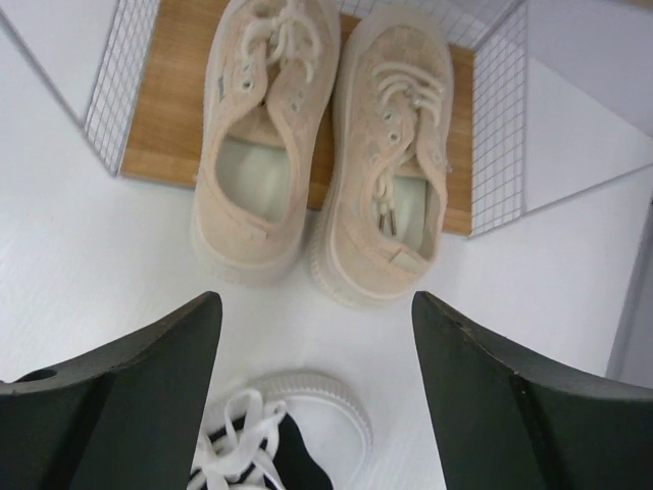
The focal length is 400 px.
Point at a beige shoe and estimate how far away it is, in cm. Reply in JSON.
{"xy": [380, 227], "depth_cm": 25.6}
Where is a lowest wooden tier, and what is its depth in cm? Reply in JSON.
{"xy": [164, 143], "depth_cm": 30.4}
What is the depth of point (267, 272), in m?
0.267
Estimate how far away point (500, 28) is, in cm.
38.7
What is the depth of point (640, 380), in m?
0.379
